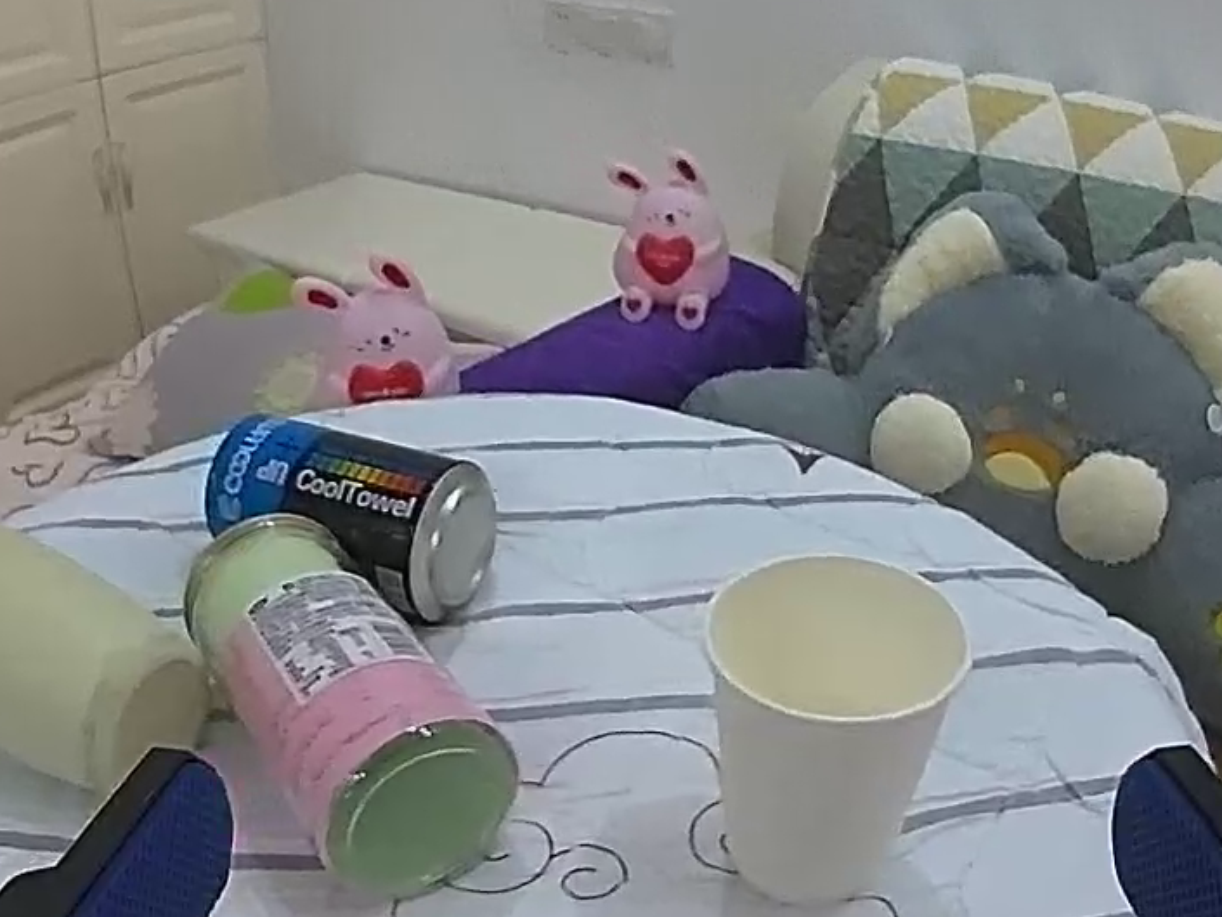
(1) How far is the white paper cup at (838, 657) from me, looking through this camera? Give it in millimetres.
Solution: 314
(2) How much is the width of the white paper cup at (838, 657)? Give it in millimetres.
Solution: 58
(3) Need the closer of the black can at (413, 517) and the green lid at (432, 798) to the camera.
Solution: green lid
